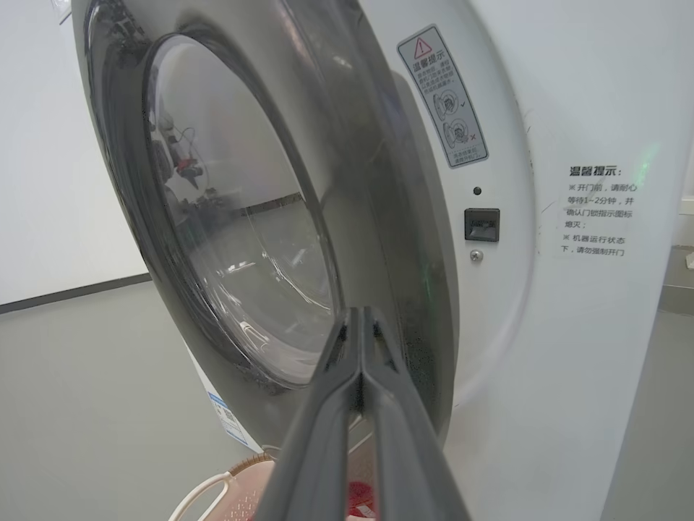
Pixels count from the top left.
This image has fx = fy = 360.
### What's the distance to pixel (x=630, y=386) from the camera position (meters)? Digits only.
0.199

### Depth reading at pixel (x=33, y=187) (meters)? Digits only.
1.432

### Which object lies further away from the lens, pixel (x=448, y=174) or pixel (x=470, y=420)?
pixel (x=470, y=420)

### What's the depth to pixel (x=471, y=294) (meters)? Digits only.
0.252

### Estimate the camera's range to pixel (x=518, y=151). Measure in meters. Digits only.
0.192

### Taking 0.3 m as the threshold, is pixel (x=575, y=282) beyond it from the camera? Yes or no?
No.

